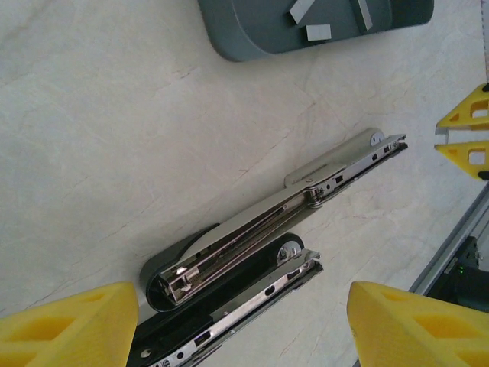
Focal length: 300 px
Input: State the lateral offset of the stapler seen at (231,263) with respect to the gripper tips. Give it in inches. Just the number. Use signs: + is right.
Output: -0.2
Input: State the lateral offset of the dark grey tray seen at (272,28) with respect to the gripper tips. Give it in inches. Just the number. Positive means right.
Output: 1.0
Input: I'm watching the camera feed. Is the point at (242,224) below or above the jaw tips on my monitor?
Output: above
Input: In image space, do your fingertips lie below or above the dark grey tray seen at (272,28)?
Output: below
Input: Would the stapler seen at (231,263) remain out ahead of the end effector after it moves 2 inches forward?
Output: yes
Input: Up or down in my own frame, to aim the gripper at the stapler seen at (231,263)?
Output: down
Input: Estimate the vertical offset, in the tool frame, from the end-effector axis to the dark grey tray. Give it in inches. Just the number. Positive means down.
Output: -3.1
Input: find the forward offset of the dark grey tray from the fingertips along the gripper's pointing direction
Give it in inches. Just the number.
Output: 7.6
